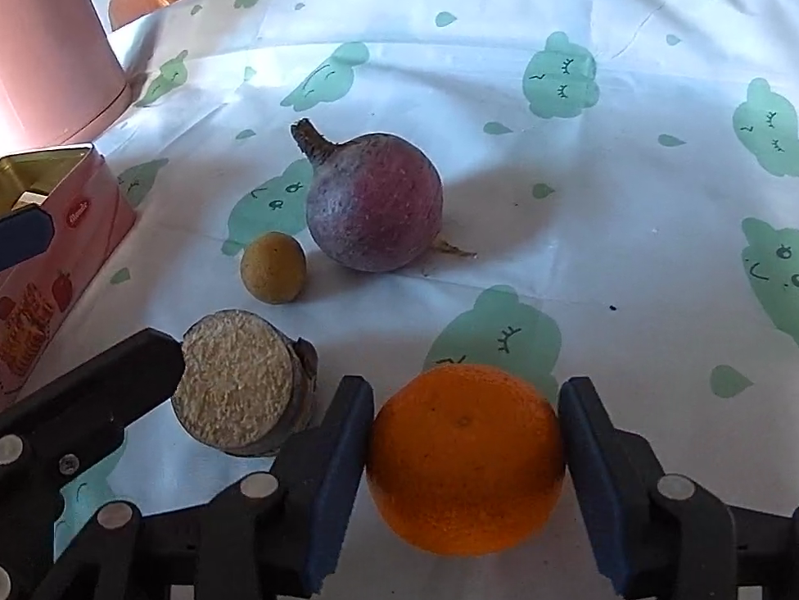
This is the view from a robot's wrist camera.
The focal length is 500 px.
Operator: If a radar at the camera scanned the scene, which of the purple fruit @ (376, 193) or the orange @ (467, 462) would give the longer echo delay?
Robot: The purple fruit
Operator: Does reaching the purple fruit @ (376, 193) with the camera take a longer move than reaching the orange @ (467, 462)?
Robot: Yes
